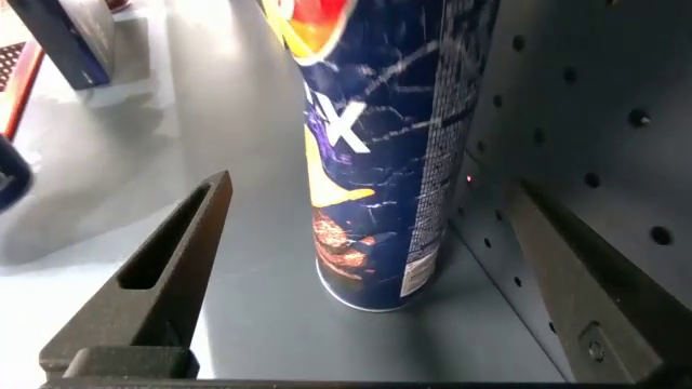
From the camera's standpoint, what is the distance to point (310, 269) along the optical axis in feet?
0.662

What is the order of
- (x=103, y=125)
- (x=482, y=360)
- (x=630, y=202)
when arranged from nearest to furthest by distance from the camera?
(x=630, y=202)
(x=482, y=360)
(x=103, y=125)

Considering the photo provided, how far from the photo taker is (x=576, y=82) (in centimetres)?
10.9

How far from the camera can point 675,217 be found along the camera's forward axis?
9.5cm

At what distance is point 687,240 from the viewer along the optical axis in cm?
9.4

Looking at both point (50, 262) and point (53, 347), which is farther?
point (50, 262)

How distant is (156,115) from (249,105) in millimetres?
82

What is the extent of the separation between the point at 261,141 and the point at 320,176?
0.556ft

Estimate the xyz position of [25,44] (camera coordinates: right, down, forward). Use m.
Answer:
(-0.363, -0.170, 0.399)

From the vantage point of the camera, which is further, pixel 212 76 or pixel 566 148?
pixel 212 76

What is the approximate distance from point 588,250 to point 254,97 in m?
0.282

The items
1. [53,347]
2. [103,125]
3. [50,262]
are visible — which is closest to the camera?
[53,347]

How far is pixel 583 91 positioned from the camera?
0.108 m

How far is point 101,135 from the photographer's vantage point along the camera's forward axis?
0.961ft

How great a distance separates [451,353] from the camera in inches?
6.63

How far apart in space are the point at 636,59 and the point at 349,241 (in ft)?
0.336

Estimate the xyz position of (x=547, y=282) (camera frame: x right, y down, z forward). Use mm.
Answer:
(56, 24, 96)

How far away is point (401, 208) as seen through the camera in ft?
0.380

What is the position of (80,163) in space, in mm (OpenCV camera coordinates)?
(-206, -24, 273)

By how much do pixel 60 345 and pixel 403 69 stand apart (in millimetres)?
87

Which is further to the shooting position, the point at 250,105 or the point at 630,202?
the point at 250,105

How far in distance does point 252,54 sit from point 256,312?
0.887 feet

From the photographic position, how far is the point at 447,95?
86 millimetres
